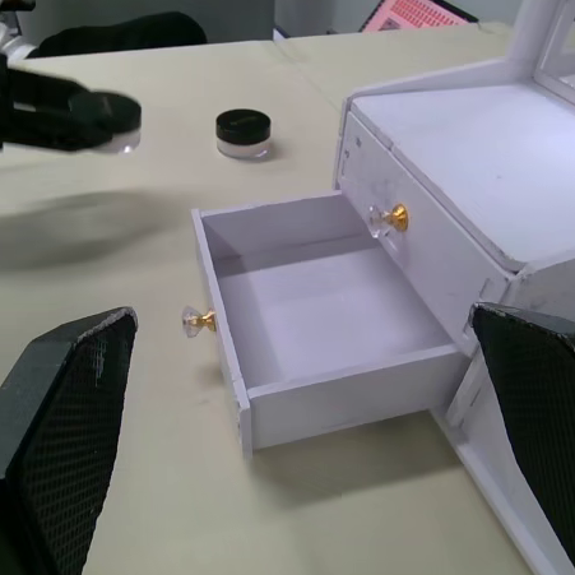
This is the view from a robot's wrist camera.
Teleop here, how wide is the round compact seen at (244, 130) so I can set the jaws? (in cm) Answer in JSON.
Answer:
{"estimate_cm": 5.2}
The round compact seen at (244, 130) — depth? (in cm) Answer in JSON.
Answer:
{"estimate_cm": 48.0}
